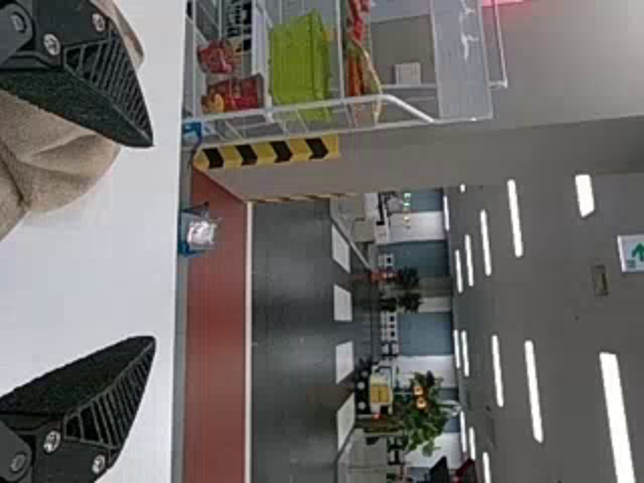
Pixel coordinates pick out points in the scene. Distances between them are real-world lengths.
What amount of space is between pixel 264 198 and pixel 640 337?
2823 mm

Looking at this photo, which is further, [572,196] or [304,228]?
[304,228]

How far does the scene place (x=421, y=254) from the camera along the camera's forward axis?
11.312 m

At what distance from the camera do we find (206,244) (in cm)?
218.1

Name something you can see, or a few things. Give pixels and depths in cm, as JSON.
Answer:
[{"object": "towel", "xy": [39, 155], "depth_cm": 32.1}]

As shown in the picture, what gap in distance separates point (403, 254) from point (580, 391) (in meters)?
7.240

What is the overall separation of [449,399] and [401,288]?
2922mm

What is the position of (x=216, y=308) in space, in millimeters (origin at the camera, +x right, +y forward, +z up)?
(-621, 2567, -396)

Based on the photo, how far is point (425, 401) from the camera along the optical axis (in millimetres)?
8758

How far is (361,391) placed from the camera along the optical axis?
8583 millimetres

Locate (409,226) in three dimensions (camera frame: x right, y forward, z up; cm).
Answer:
(229.0, 1147.5, 39.7)

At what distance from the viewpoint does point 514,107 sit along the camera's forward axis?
205.2cm

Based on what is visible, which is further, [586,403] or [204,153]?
[586,403]

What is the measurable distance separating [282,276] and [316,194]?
130.0 centimetres

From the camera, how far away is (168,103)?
0.575 metres

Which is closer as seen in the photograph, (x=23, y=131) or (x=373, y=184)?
(x=23, y=131)

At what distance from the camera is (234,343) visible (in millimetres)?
2808

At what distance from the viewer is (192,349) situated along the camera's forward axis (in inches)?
88.98
